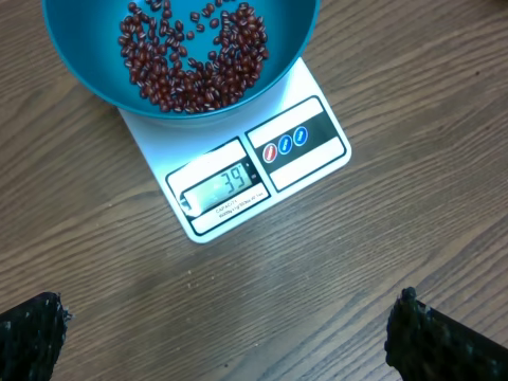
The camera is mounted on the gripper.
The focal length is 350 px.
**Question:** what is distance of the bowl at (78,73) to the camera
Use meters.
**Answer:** 0.197 m.

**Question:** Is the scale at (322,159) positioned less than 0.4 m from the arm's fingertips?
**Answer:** Yes.

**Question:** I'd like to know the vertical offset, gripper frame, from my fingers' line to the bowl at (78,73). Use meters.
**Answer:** 0.047 m up.

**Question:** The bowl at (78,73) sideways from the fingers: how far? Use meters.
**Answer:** 0.088 m to the left.

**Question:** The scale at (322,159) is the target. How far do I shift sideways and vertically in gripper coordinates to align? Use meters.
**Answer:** 0.073 m to the right, 0.028 m down.

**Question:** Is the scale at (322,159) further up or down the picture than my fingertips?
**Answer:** Up.

